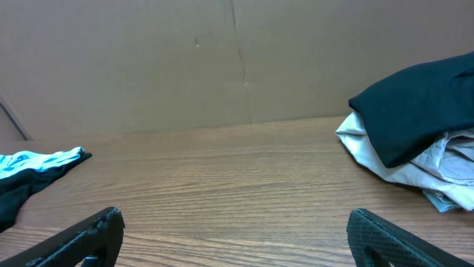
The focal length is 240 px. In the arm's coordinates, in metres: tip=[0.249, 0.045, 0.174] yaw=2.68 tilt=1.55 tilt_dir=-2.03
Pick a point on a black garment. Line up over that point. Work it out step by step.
Black garment: at (418, 104)
Spot straight below the gripper: below the image
Gap right in the image ≈ 0.217 m
Gap up in the image ≈ 0.210 m
Image right, in the arm's axes = (cos(yaw), sin(yaw)) = (cos(2.68), sin(2.68)) = (-0.895, 0.445)
Image up, in the arm's axes = (-sin(yaw), cos(yaw)) = (-0.445, -0.895)
Move = gap right · image right + gap up · image up = 0.217 · (-0.895, 0.445) + 0.210 · (-0.445, -0.895) = (-0.288, -0.091) m
New position = tip + move = (0.249, 0.045) + (-0.288, -0.091) = (-0.039, -0.046) m
Length of the move = √((-0.288)² + (-0.091)²) = 0.302 m
Lined up before the move (within 0.02 m)? 0.302 ≥ 0.02, so no
